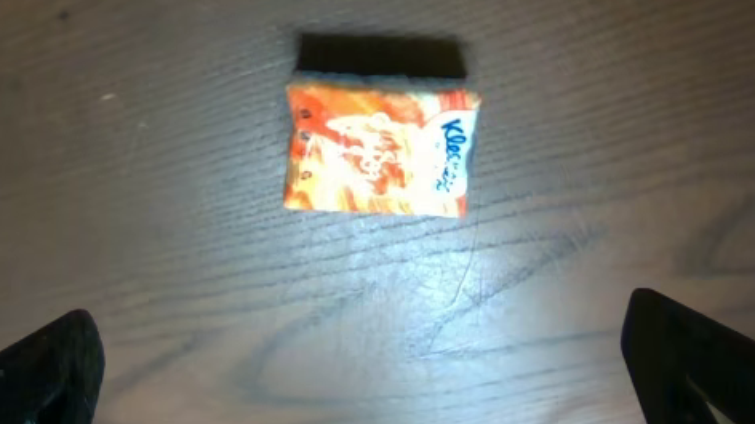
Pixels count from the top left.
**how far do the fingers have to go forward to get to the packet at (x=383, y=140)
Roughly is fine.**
about 11 cm

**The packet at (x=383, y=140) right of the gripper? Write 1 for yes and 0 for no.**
1

